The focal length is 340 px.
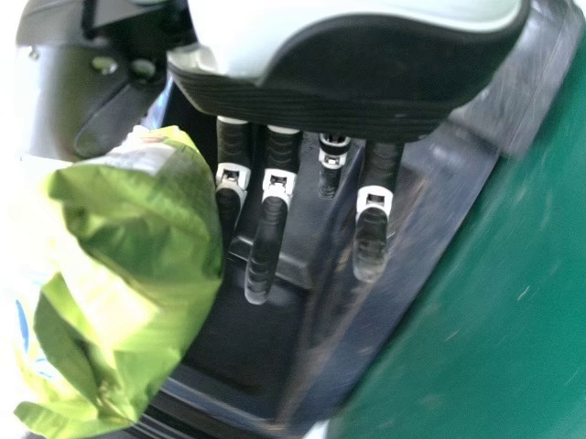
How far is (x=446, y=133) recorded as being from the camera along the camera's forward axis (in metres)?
0.197

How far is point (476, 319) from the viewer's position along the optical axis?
0.589ft

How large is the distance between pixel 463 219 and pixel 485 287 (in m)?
0.053

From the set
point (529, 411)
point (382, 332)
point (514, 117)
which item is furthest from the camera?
point (382, 332)

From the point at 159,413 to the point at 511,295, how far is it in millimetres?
338

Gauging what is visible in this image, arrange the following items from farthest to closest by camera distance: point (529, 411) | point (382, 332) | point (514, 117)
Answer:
1. point (382, 332)
2. point (514, 117)
3. point (529, 411)

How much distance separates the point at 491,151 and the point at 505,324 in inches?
4.12

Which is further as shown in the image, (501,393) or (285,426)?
(285,426)

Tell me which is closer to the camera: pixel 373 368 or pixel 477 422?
pixel 477 422

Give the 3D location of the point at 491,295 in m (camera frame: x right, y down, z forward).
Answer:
(0.097, 0.046, 0.175)

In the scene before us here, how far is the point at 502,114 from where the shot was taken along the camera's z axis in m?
0.163

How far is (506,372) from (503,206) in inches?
3.79

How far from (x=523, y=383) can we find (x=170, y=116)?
268 millimetres

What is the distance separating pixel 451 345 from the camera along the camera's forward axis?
0.633 feet

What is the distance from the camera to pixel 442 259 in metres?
0.233

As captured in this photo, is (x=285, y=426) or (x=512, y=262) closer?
(x=512, y=262)

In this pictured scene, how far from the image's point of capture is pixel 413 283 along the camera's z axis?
239 mm

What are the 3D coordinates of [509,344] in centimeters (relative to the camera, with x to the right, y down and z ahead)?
(9.4, 6.4, 14.6)

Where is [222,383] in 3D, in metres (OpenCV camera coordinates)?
(-0.096, 0.171, 0.313)

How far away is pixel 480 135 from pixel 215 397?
33.1 centimetres

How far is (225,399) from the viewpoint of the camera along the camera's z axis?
1.026 feet

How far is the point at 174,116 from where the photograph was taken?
0.755ft

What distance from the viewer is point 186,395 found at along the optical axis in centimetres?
31.0
